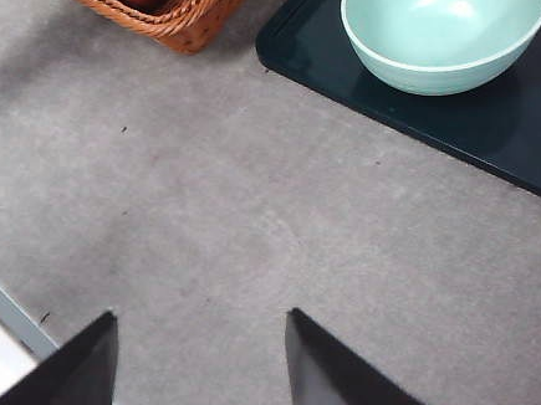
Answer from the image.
Q1. For the gripper to line up with the teal bowl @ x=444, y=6, what vertical move in the gripper's frame is needed? A rough figure will do.
A1. Go 52 millimeters up.

Q2. How far would the fingers have to move in a straight line to touch the dark tray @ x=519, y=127? A rough figure will do.
A2. I estimate 308 millimeters.

Q3. Going 500 millimeters along the direction the fingers point: short of the teal bowl still? Return a boolean.
A3. False

